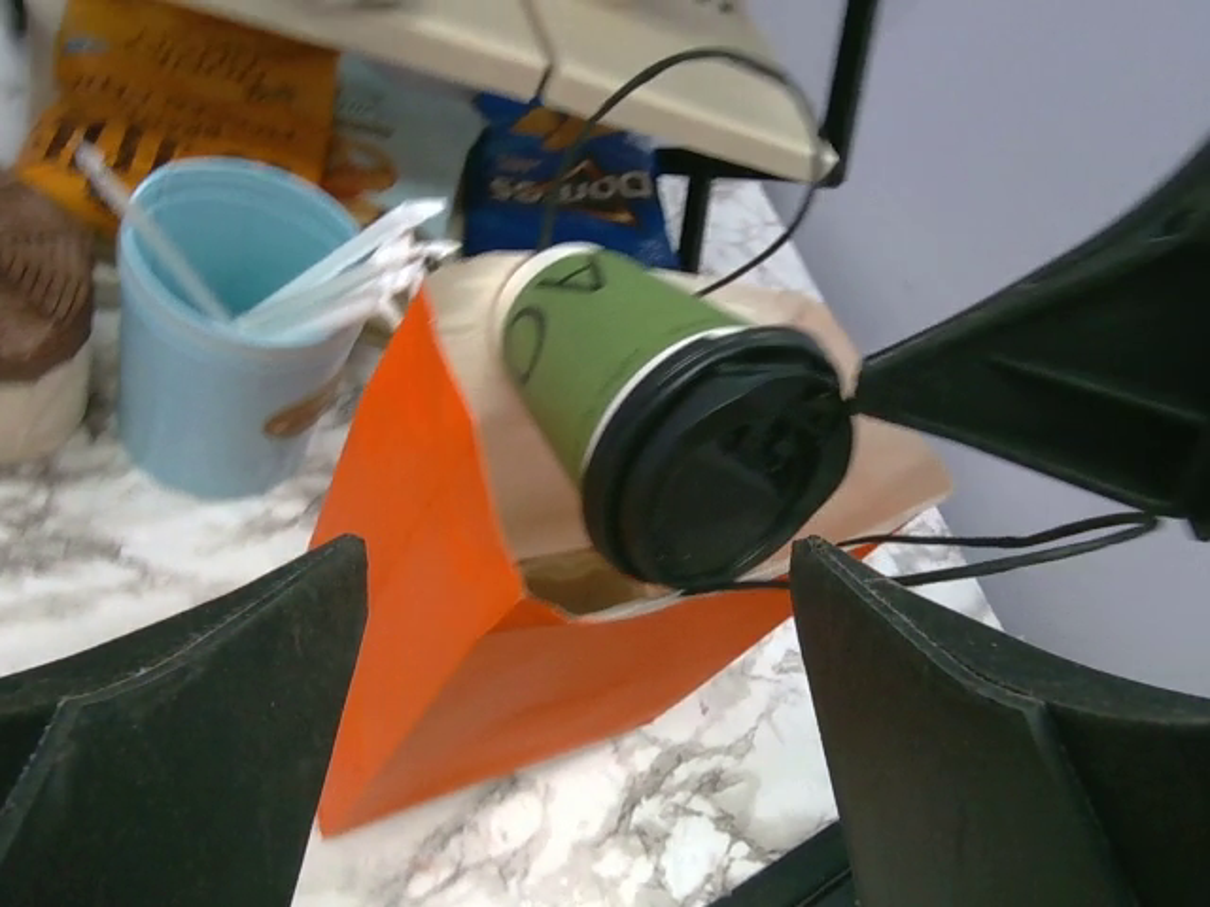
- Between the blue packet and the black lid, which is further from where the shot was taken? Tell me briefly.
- the blue packet
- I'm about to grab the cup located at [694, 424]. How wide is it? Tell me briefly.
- I'd put it at 78 millimetres.
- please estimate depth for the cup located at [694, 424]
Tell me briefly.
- It's 189 millimetres away.
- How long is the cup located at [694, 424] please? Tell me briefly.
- It measures roughly 114 millimetres.
